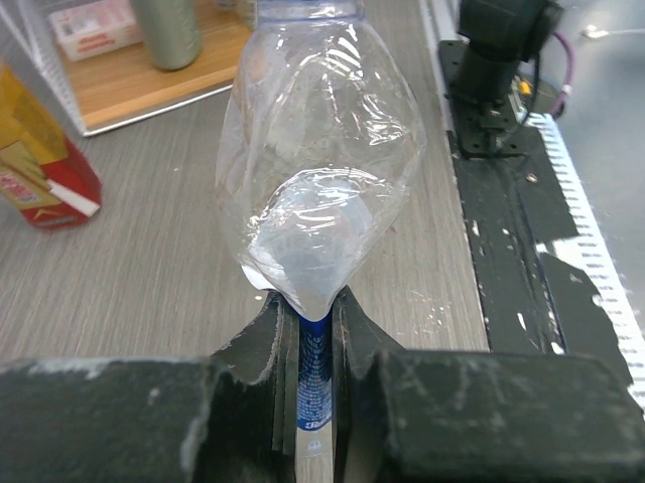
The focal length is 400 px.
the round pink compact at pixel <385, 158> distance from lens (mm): not visible
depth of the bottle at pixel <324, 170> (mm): 99
